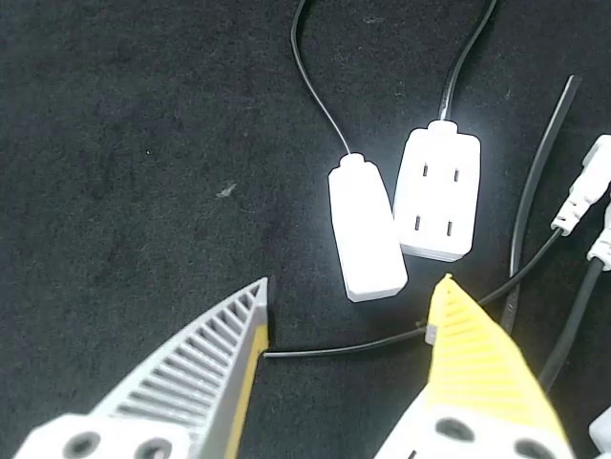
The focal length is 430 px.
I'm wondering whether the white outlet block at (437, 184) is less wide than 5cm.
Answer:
yes
